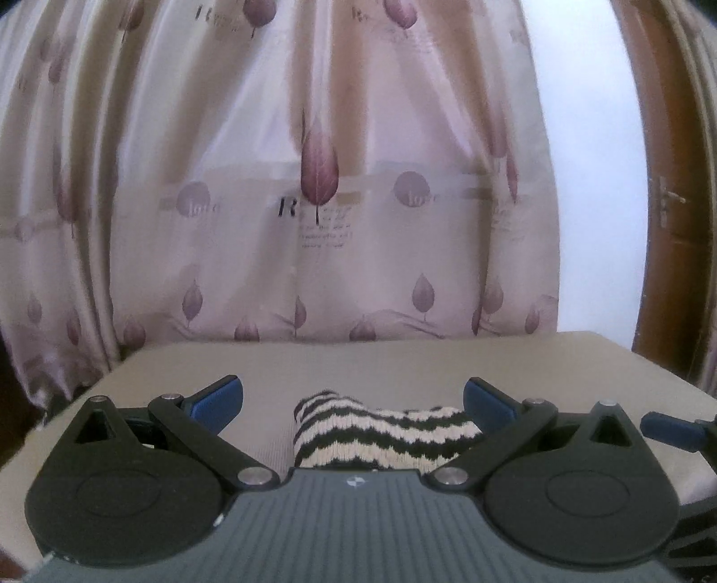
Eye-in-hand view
Q1. How much distance separates the camera from the spot at pixel (244,39)? No need to be exact. Reply in plain English.
A1. Looks like 54 centimeters.

Q2. distance from camera to the leaf-print curtain at (314,179)? No need to be exact. Reply in plain English.
A2. The leaf-print curtain at (314,179) sits about 58 centimeters away.

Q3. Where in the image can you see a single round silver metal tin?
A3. I'd need a view that shows the single round silver metal tin, and this one doesn't.

Q4. How far does the camera sit from the spot at pixel (329,29)? No need to be exact. Reply in plain English.
A4. About 52 centimeters.

Q5. At which pixel can you see the beige desk, and how far away, in centimeters?
A5. (359,363), 61 centimeters

